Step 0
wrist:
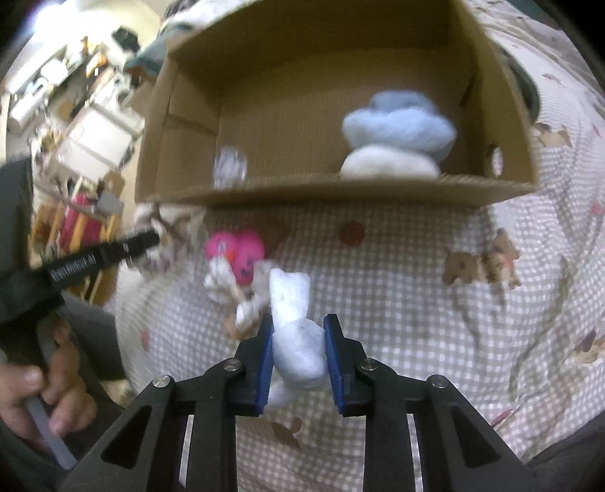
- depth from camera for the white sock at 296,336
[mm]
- The camera sees the white sock at 296,336 at a depth of 97 millimeters.
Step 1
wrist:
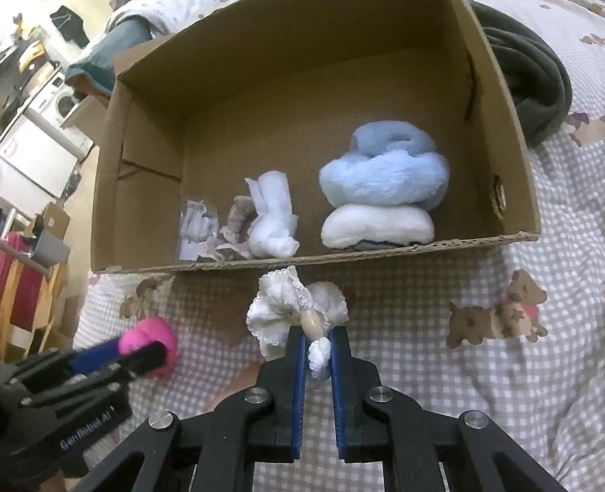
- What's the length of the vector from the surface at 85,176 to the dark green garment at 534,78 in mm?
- Measured in 3D, the distance from the surface at 85,176 to the dark green garment at 534,78 is 2752 millimeters.
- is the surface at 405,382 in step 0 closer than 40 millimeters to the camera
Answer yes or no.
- no
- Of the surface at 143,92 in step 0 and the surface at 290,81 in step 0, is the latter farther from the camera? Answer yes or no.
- no
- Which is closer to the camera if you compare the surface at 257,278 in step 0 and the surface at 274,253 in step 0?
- Comparing the surface at 257,278 in step 0 and the surface at 274,253 in step 0, the smaller distance from the camera belongs to the surface at 257,278 in step 0.
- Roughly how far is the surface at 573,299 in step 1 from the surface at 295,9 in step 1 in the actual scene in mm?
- From the surface at 573,299 in step 1 to the surface at 295,9 in step 1 it is 271 millimeters.
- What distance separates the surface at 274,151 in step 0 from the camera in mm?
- The z-distance from the camera to the surface at 274,151 in step 0 is 216 millimeters.
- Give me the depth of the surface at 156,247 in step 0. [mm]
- Seen from the camera, the surface at 156,247 in step 0 lies at a depth of 181 millimeters.
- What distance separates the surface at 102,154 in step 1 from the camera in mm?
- Relative to the camera, the surface at 102,154 in step 1 sits at a depth of 212 millimeters.
